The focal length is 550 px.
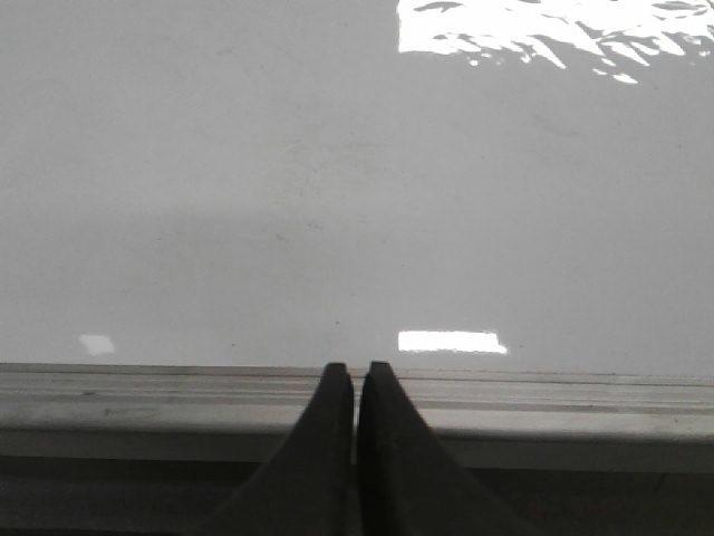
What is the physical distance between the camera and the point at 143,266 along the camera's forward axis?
0.183m

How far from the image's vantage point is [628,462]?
178 millimetres

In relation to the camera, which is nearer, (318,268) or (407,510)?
(407,510)

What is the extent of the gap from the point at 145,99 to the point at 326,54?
0.210ft

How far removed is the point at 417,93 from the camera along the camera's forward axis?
0.196m

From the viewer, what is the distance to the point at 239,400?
7.04 inches

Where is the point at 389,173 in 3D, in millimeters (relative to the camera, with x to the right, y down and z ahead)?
(11, -25, 188)

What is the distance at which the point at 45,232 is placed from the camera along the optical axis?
0.605ft

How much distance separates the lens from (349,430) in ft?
0.293

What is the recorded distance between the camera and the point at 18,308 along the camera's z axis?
0.182m

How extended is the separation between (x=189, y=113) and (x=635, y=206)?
156 mm

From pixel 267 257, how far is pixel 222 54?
72 mm

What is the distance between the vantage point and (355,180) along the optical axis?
188mm

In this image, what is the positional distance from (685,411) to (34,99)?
0.237m

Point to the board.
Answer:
(334, 201)

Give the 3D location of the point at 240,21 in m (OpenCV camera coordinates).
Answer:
(-0.041, -0.077, 0.192)

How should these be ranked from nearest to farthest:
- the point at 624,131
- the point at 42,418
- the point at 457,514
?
1. the point at 457,514
2. the point at 42,418
3. the point at 624,131

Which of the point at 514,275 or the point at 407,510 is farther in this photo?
the point at 514,275
